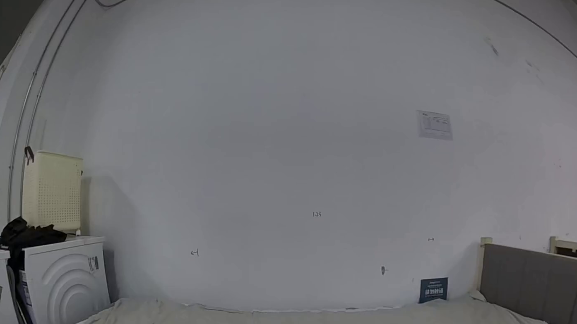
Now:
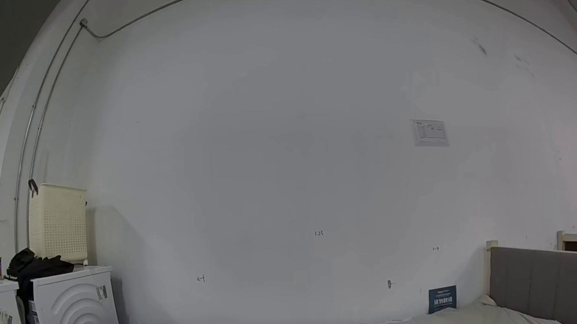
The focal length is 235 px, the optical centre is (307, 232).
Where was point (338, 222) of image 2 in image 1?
[337, 205]
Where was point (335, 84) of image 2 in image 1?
[344, 68]
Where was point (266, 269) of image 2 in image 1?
[262, 246]
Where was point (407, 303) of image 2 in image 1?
[399, 290]
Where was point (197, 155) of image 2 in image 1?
[199, 127]
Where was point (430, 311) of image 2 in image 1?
[421, 300]
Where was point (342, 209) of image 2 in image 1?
[342, 192]
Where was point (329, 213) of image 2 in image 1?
[328, 194]
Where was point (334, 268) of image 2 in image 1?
[329, 250]
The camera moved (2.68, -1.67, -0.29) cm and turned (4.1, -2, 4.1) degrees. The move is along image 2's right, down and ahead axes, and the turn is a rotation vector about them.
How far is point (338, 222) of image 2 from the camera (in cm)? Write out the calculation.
In image 1: (337, 205)
Lens distortion: small
With the camera's turn undone = (337, 205) rotated by (-4.1, 2, -4.1) degrees = (344, 219)
Parallax in x = 344 - 338 = 6 px, too small to triangulate
Depth by eye ≈ 113.7 cm
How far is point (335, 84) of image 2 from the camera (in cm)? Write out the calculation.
In image 1: (344, 68)
Lens distortion: too large to triangulate
Depth by eye ≈ 113.6 cm
